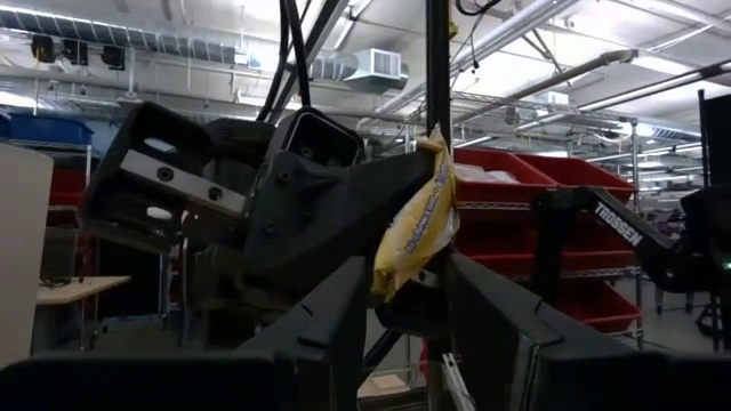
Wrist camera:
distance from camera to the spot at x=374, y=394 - 0.68 meters
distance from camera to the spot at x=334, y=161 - 0.22 meters
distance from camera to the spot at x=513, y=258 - 1.70 meters
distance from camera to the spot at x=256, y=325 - 0.26 meters
